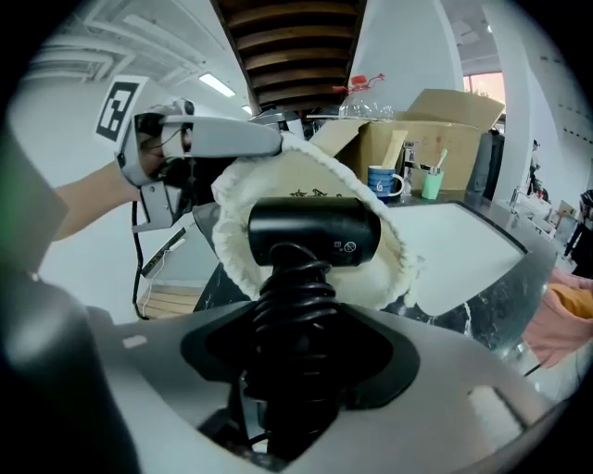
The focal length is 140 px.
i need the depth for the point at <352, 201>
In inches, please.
4.6 in
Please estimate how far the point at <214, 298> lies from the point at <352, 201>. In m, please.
0.210 m
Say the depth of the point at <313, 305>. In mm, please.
82 mm
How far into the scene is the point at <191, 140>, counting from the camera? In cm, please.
7.6 cm
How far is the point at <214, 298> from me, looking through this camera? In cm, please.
16.8 cm
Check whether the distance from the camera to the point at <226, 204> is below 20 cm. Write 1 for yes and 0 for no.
1
